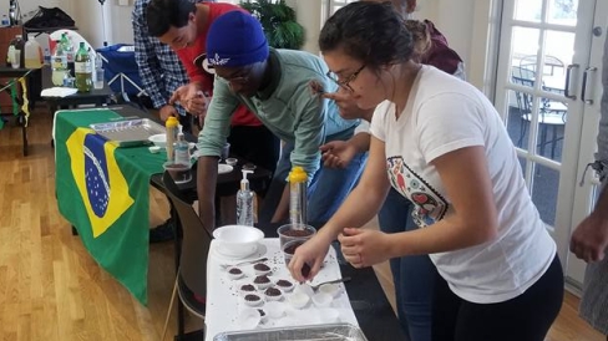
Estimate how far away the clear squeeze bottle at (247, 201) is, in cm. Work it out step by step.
Opposite edges: (246, 169), (245, 225)
Actual size ≈ 16.9 cm
Apparent size = √((246 − 245)² + (225 − 169)²) = 56 px
Focal length ≈ 640 px
Depth = focal length × actual size ÷ apparent size = 640 × 16.9 ÷ 56 = 193.1 cm
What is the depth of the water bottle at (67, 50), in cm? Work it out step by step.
Opposite edges: (61, 34), (74, 73)
Actual size ≈ 30.0 cm
Apparent size = √((74 − 61)² + (73 − 34)²) = 41 px
Depth = focal length × actual size ÷ apparent size = 640 × 30.0 ÷ 41 = 468.3 cm
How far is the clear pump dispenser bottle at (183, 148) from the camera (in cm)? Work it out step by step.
Opposite edges: (180, 125), (181, 164)
Actual size ≈ 15.3 cm
Apparent size = √((181 − 180)² + (164 − 125)²) = 39 px
Depth = focal length × actual size ÷ apparent size = 640 × 15.3 ÷ 39 = 251.1 cm
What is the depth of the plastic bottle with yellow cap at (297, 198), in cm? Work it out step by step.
Opposite edges: (297, 166), (297, 228)
Actual size ≈ 16.1 cm
Apparent size = 228 − 166 = 62 px
Depth = focal length × actual size ÷ apparent size = 640 × 16.1 ÷ 62 = 166.2 cm
